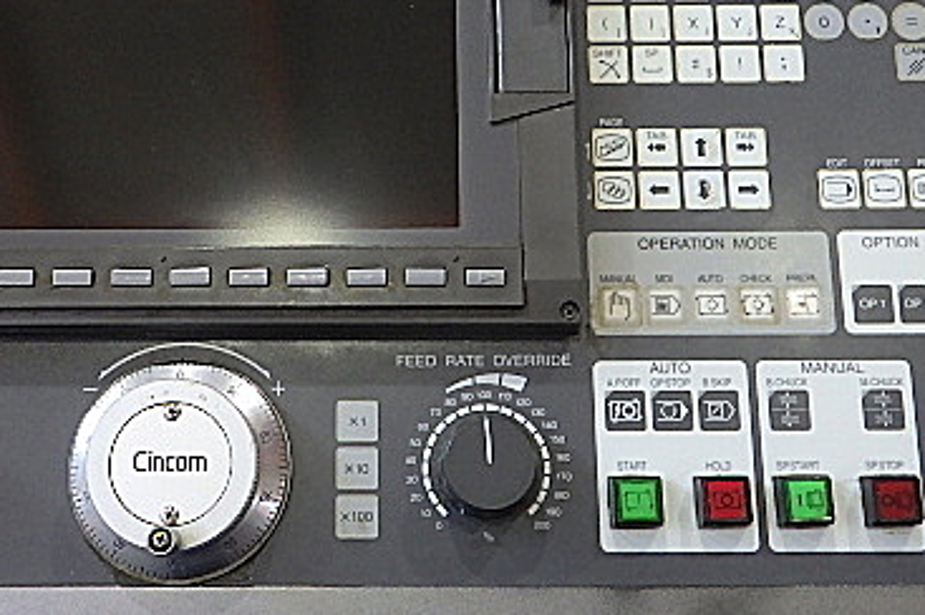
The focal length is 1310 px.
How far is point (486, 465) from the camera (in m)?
0.456
